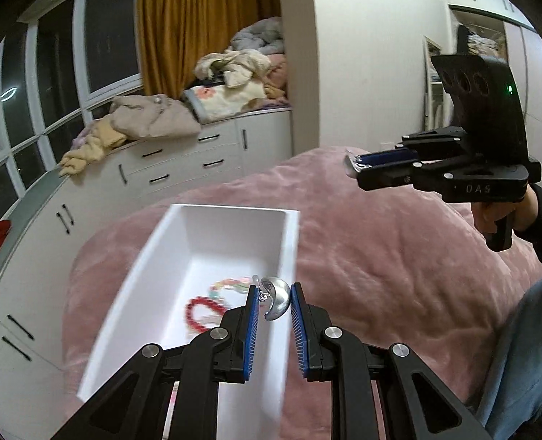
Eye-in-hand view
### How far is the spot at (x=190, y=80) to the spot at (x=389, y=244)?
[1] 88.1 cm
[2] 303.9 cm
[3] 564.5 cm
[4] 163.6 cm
[4] 163.6 cm

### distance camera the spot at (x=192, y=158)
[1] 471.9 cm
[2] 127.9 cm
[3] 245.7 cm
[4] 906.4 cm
[2] 127.9 cm

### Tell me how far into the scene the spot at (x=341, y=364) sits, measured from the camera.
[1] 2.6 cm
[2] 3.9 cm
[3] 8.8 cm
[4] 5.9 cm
[4] 5.9 cm

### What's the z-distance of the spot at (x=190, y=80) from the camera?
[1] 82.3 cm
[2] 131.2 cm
[2] 131.2 cm

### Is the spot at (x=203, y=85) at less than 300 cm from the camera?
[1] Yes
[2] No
[1] Yes

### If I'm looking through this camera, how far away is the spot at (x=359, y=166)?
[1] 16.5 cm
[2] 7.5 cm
[1] 16.5 cm

